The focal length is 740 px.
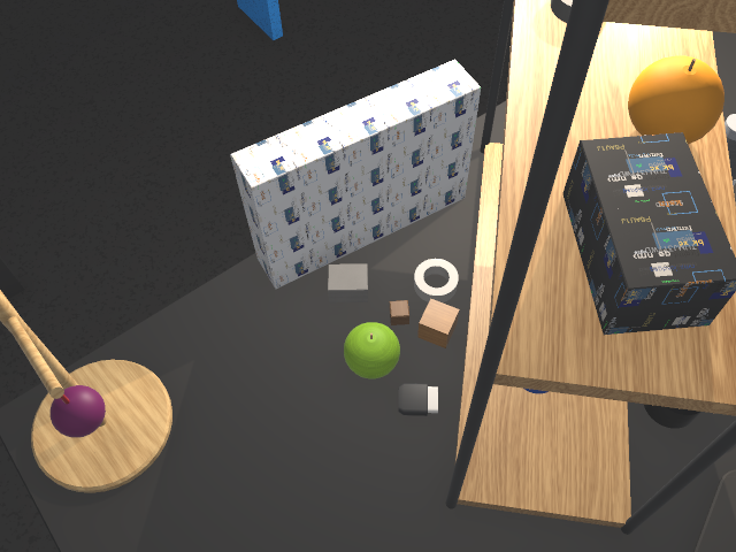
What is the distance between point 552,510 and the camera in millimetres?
766

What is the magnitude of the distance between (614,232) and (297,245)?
18.26 inches

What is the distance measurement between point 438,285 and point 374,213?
0.12 meters

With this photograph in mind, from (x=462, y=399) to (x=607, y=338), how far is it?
0.33 metres

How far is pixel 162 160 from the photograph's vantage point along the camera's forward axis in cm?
216.1

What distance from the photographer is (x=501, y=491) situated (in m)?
0.78

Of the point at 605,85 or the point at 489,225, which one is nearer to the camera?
the point at 605,85

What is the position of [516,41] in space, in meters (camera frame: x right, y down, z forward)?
(0.137, -0.216, 0.686)

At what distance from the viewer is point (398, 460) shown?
815 millimetres

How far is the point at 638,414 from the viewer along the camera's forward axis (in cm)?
83.7

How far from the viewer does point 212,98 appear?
229.0 centimetres

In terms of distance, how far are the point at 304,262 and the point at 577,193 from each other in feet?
1.44

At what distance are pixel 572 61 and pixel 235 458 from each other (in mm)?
655

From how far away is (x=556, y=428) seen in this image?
81.2 cm

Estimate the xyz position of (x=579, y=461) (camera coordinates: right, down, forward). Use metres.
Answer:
(0.225, 0.198, 0.792)

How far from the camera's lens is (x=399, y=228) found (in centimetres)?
97.6

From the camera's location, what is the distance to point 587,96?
25.49 inches

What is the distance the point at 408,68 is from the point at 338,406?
1704 millimetres

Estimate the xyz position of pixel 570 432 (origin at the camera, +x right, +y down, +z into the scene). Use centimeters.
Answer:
(22.1, 17.1, 80.9)
